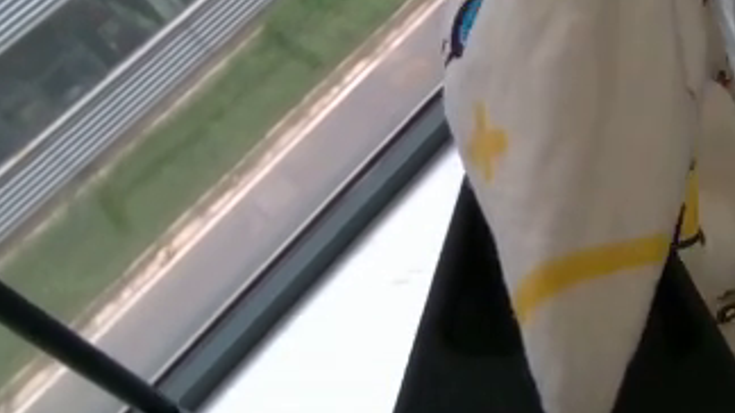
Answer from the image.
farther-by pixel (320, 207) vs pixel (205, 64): 0.18 m
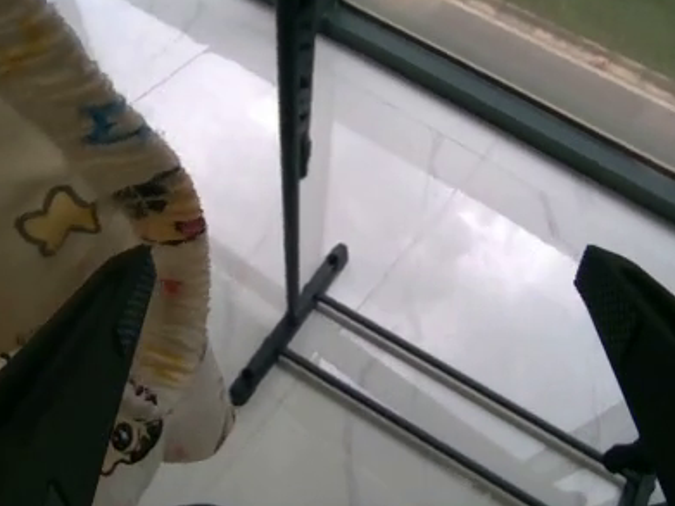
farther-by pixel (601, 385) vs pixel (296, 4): 0.42 m
